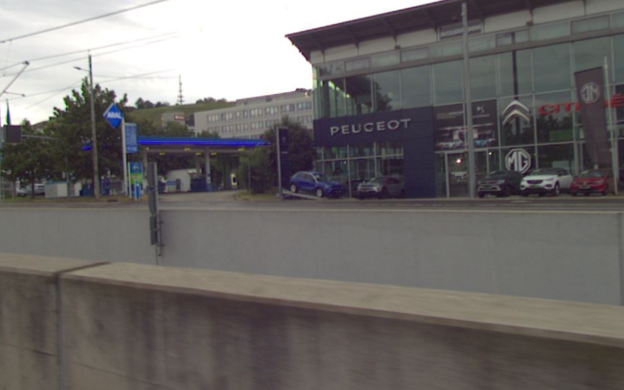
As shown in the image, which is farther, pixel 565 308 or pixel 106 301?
pixel 106 301

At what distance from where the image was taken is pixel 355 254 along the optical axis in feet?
43.4

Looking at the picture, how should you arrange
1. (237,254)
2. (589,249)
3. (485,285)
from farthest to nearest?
(237,254), (485,285), (589,249)

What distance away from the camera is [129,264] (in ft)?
56.4

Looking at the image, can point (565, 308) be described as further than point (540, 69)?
No

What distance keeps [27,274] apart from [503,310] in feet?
46.8

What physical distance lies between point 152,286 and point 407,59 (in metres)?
35.3

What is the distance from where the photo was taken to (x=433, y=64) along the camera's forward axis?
4662 cm

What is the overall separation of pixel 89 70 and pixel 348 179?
2421 cm

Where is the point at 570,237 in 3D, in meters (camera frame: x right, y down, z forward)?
(3.87, 0.62, 10.92)

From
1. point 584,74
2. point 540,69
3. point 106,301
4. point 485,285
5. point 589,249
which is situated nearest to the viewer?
point 589,249

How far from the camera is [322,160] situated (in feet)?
171

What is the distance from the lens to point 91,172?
196 feet

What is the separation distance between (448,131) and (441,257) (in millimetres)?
35342

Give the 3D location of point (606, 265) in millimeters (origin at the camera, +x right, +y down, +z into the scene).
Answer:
(4270, 1002, 10632)

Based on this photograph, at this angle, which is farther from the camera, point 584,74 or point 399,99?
point 399,99

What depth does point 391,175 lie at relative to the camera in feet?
196

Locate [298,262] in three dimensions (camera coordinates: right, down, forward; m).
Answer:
(-0.30, 1.31, 14.05)

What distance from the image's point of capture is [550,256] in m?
11.1

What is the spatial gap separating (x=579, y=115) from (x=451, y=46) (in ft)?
36.4

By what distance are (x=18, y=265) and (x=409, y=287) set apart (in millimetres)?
13071

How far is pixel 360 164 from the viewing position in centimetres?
5021

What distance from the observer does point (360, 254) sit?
13.2m
